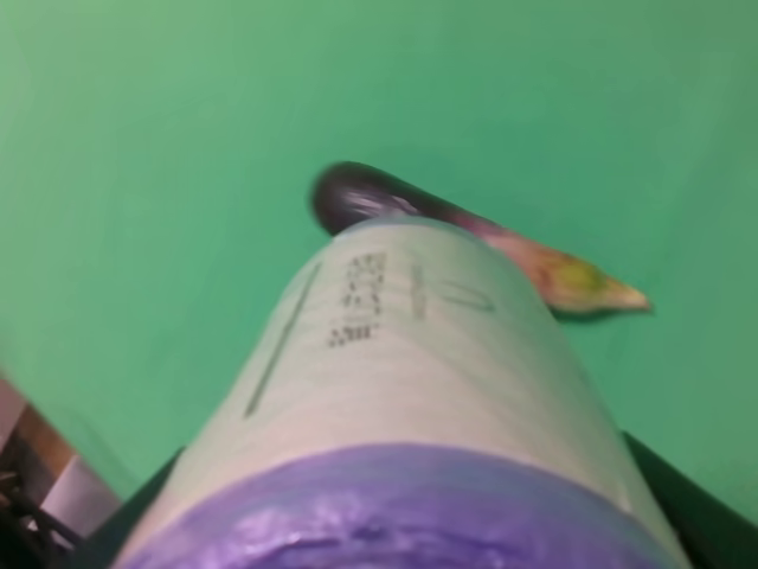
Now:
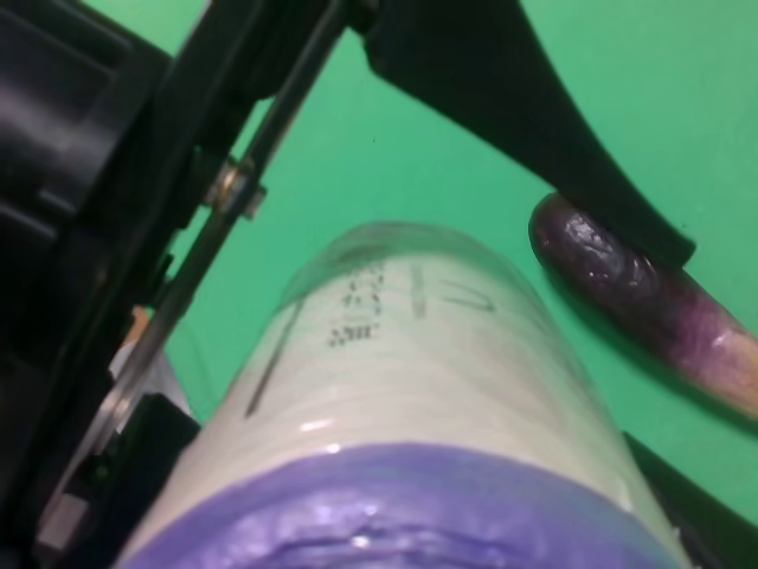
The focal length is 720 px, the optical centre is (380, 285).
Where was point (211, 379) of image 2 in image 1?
[110, 452]
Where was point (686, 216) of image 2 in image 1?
[443, 153]
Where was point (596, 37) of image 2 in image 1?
[322, 27]
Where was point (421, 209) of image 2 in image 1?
[233, 229]
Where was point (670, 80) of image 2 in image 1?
[392, 41]
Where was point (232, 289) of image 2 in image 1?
[101, 363]
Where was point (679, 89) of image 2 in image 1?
[401, 47]
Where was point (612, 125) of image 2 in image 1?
[360, 97]
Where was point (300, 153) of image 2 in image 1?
[118, 219]
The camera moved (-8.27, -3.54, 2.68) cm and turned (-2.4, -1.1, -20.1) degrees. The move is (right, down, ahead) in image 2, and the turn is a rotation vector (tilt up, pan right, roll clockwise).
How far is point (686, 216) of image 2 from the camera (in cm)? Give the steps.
Match in image 1: (443, 153)
Lens distortion: small
Without the rotation = (443, 153) rotated by (2.4, 1.1, 20.1) degrees = (504, 154)
Parallax in x = 504 - 686 = -182 px
Pixels from centre = 504 - 380 = 124 px
Depth = (focal length * move right - pixels from centre * move ahead) / parallax = (720 * (-8.27) - 124 * 2.68) / (-182) = (-5954.4 - 332.32) / (-182) = -6286.72 / (-182) = 34.5 cm
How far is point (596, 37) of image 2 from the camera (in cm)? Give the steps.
Match in image 1: (322, 27)
Lens distortion: small
Without the rotation = (322, 27) rotated by (2.4, 1.1, 20.1) degrees = (434, -9)
Parallax in x = 434 - 596 = -162 px
Pixels from centre = 434 - 380 = 54 px
Depth = (focal length * move right - pixels from centre * move ahead) / parallax = (720 * (-8.27) - 54 * 2.68) / (-162) = (-5954.4 - 144.72) / (-162) = -6099.12 / (-162) = 37.6 cm
